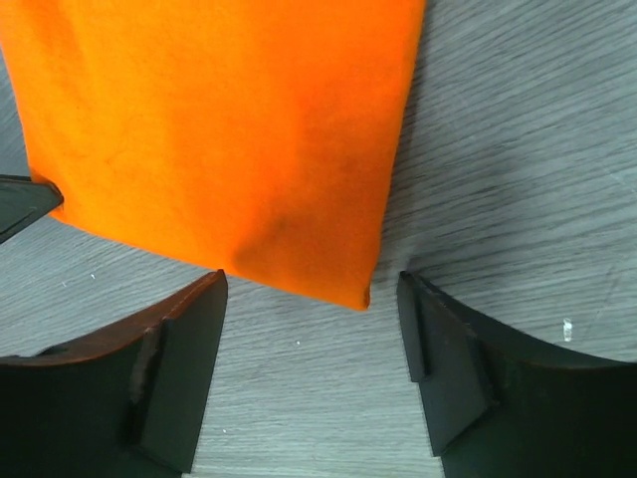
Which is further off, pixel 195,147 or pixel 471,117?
Pixel 195,147 is the farther one.
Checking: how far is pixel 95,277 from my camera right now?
Roughly 24.2 centimetres from the viewpoint.
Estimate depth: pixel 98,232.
Approximately 21.3 centimetres.
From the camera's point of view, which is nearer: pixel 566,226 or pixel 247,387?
It's pixel 566,226.
